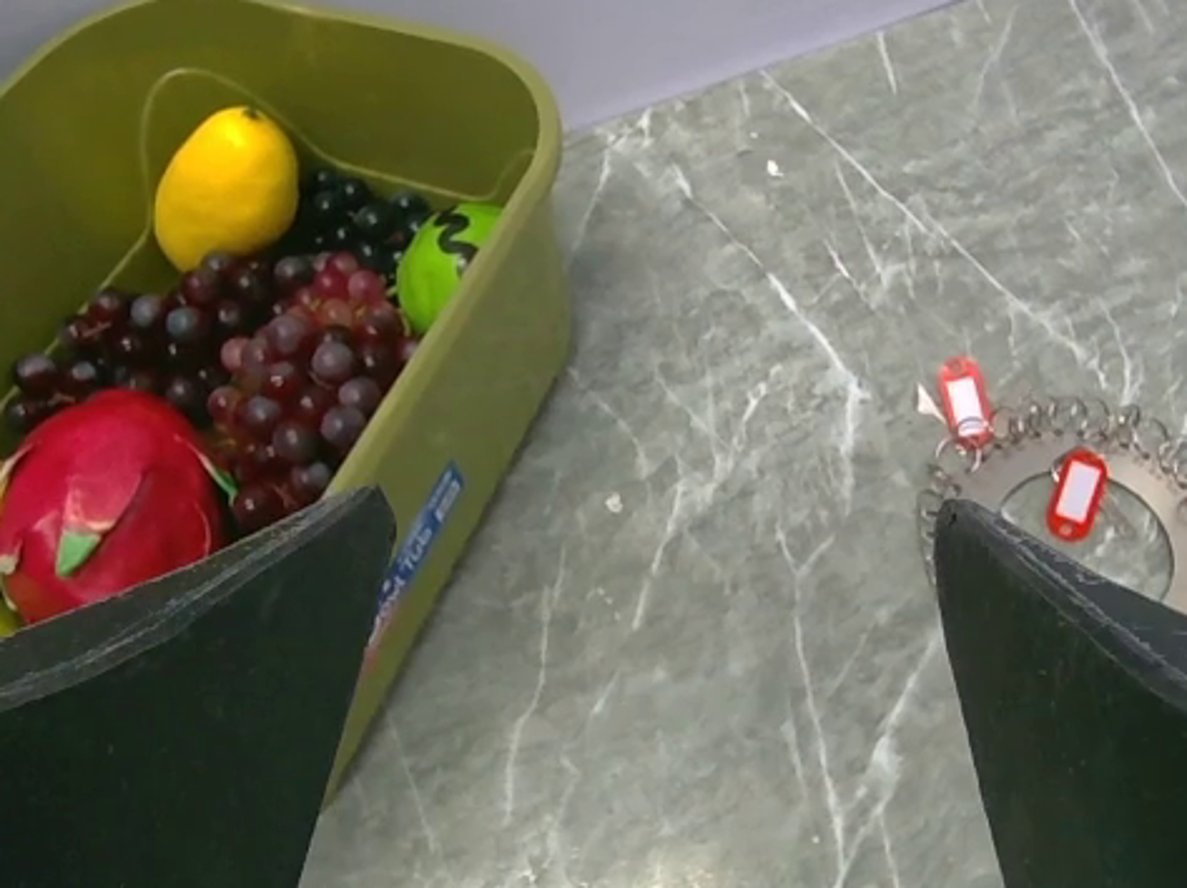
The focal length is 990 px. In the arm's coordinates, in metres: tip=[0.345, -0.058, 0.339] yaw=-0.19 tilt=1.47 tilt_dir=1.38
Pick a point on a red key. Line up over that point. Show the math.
Red key: pixel (1080, 485)
Spot straight below the gripper: (734, 869)
Offset right in the picture ~ 0.178 m
Offset up in the picture ~ 0.176 m
Picture right, in the arm's axes = (cos(yaw), sin(yaw)) = (cos(-0.19), sin(-0.19)) = (0.982, -0.189)
Picture up, in the arm's axes = (-sin(yaw), cos(yaw)) = (0.189, 0.982)
Move = offset right * picture right + offset up * picture up = 0.178 * (0.982, -0.189) + 0.176 * (0.189, 0.982) = (0.208, 0.139) m
Goal = tip + move = (0.345, -0.058) + (0.208, 0.139) = (0.553, 0.081) m
Distance to move = sqrt(0.208**2 + 0.139**2) = 0.250 m
Already lined up (within 0.02 m)? 0.250 >= 0.02, so no
